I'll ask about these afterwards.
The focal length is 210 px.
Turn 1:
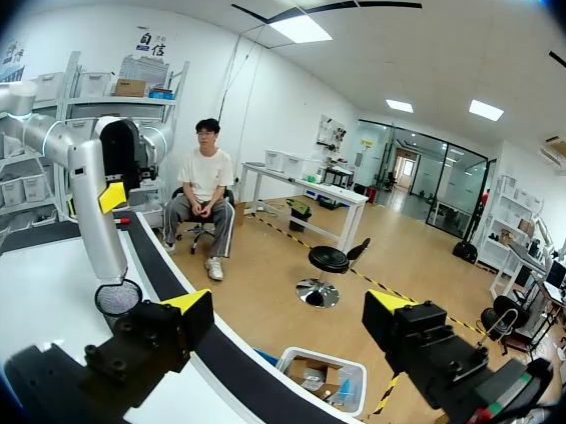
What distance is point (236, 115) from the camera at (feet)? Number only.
9.2
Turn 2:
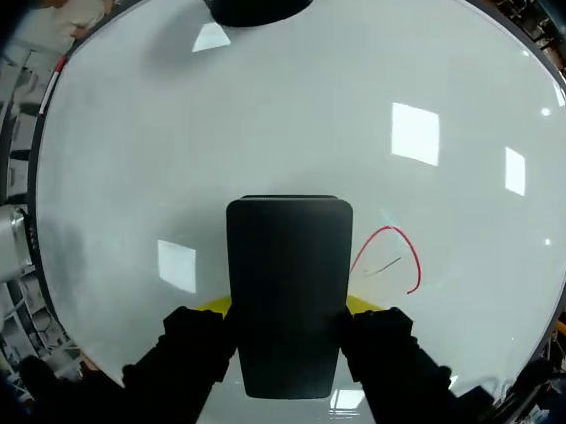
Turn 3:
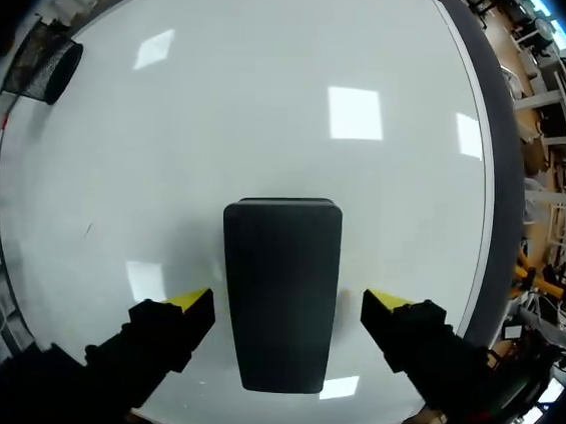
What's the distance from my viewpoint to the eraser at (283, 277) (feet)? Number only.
0.3
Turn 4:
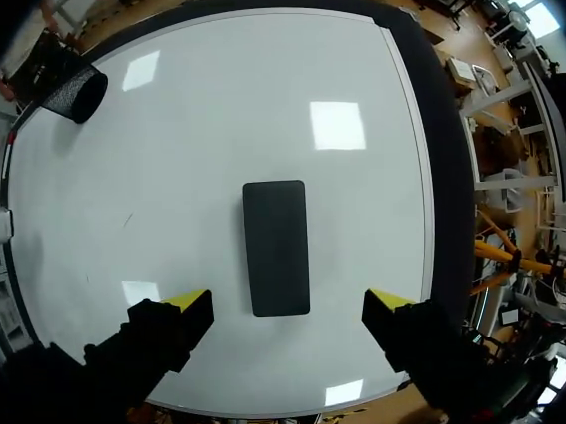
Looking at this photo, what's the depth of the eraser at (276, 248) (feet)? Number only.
0.5
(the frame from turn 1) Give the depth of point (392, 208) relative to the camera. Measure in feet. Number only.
18.5
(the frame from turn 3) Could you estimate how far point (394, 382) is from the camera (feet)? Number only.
0.4
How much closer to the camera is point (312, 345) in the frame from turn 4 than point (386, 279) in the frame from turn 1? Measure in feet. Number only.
6.0
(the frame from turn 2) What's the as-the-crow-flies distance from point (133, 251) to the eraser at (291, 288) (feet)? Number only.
0.4
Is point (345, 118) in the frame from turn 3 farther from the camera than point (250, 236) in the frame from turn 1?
No
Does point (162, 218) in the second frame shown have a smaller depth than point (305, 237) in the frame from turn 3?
No
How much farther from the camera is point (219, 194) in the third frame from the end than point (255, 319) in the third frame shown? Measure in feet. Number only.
0.1
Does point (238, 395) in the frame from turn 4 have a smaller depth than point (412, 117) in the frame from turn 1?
Yes
